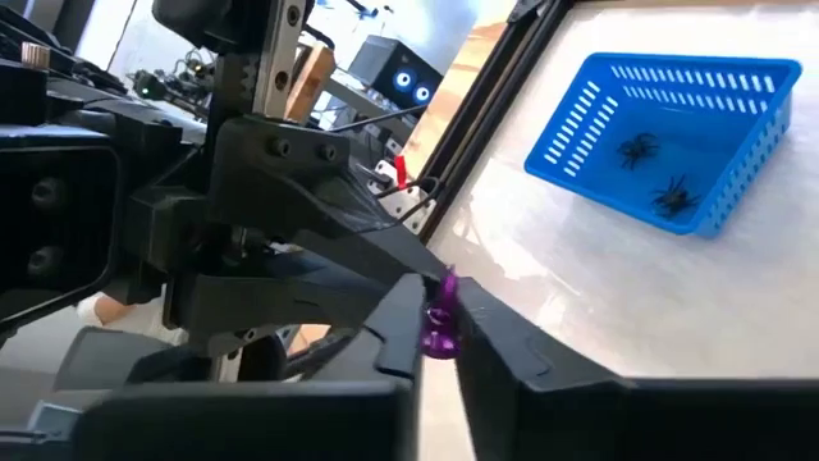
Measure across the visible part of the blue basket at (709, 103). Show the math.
Physical size ≈ 14.9 cm
Edge pixels: (574, 80), (766, 161)
Size in pixels = sqrt((766 - 574)^2 + (161 - 80)^2) = 208 px
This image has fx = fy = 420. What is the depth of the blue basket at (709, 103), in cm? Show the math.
Distance = focal length * physical size / size in pixels = 420 * 14.9 / 208 = 30.1 cm
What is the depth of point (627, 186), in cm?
33.7
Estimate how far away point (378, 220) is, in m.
0.13
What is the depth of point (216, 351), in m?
0.13
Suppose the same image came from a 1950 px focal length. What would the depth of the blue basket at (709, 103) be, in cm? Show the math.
Distance = focal length * physical size / size in pixels = 1950 * 14.9 / 208 = 139.7 cm
